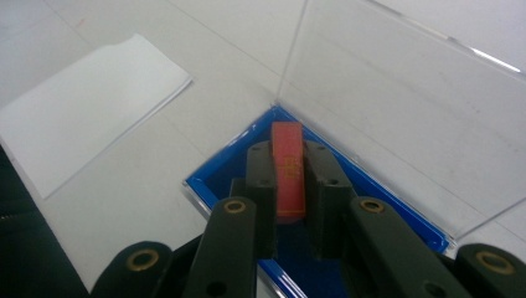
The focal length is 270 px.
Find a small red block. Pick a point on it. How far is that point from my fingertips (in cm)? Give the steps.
Where the fingertips would meet: at (283, 164), depth ≈ 11.2 cm
Small red block: at (287, 163), depth ≈ 9.6 cm
Ahead = object depth − fingertip depth = 9.6 − 11.2 = -1.6 cm
Right of the fingertips ≈ 0.0 cm
Down from the fingertips ≈ -0.1 cm
Distance = √(ahead² + right² + down²) = √((-1.6)² + 0.0² + (-0.1)²) = 1.6 cm
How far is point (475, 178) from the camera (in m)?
0.174
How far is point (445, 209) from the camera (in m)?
0.167
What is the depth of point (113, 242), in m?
0.174
